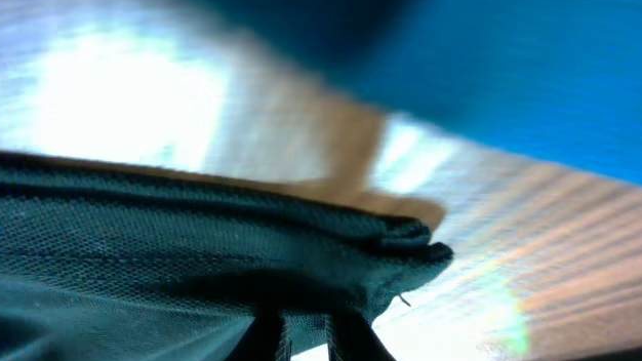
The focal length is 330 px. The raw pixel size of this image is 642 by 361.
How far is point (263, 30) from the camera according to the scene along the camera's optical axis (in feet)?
0.11

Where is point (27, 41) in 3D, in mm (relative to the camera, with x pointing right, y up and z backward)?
(-31, 15, -35)

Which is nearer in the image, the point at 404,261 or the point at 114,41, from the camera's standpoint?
the point at 114,41

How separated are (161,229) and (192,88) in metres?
0.03

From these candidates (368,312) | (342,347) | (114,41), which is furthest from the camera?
(368,312)

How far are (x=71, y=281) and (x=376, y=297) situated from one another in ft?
0.22

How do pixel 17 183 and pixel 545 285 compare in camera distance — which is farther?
pixel 545 285

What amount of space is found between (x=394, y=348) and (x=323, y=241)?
11.3 cm

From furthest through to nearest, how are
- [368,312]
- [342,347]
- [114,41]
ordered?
[368,312] → [342,347] → [114,41]

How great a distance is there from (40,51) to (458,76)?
47 millimetres

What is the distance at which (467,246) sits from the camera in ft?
0.24

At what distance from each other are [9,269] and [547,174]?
97 mm

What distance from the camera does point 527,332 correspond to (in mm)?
137

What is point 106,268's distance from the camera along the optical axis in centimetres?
6.6

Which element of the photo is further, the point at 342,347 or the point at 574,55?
the point at 342,347

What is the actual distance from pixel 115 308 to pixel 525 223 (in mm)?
95

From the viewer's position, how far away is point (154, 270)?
68 mm

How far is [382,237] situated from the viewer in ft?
0.22

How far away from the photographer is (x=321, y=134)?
46 mm

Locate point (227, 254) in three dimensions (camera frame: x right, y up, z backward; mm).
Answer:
(-19, -15, -68)

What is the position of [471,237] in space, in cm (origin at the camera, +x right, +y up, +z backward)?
(3.2, -1.2, -7.1)

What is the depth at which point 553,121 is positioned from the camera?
45 mm

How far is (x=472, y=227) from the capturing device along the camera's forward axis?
6.7cm
